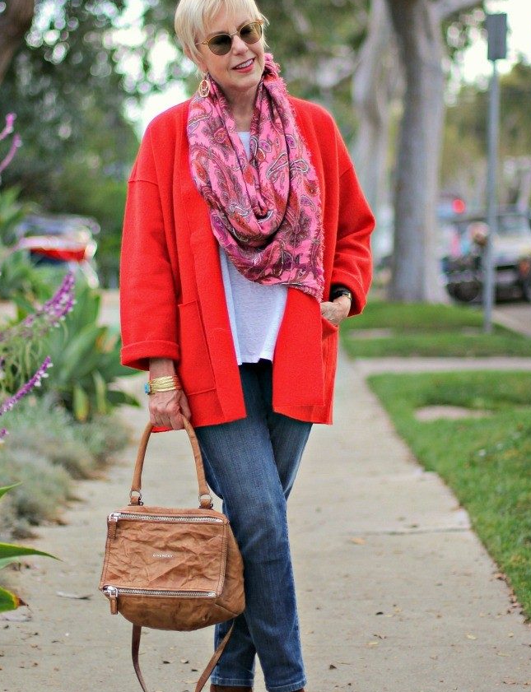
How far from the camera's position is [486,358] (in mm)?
12350

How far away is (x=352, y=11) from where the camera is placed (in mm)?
30721

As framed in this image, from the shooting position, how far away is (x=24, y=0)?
12001 millimetres

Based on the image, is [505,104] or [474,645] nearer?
[474,645]

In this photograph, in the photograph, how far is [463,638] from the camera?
4183mm

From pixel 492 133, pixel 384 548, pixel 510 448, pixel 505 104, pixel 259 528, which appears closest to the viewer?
pixel 259 528

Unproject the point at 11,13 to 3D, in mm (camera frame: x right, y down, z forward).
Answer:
(-2561, -3359, 12030)

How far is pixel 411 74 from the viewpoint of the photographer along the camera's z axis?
57.9 feet

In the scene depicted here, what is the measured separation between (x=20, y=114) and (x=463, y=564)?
16383 mm

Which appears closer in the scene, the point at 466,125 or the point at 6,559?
the point at 6,559

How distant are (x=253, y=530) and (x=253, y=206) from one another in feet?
2.80

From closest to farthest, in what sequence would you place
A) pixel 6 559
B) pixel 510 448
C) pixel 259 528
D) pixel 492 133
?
1. pixel 259 528
2. pixel 6 559
3. pixel 510 448
4. pixel 492 133

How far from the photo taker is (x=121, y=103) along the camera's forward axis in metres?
22.8

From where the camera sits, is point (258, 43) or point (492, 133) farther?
point (492, 133)

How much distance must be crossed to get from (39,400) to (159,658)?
3944 millimetres

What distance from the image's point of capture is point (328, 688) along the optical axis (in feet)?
12.4

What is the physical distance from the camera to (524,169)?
2572 inches

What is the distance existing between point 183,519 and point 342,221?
1000mm

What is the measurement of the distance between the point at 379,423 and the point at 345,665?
5.01 m

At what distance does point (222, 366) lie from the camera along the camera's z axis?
310 cm

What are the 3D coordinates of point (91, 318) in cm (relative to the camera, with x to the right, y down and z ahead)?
(-118, -19, 812)

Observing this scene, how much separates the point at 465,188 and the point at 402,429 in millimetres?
73276

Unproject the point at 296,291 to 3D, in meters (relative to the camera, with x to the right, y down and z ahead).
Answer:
(0.08, -0.14, 3.16)
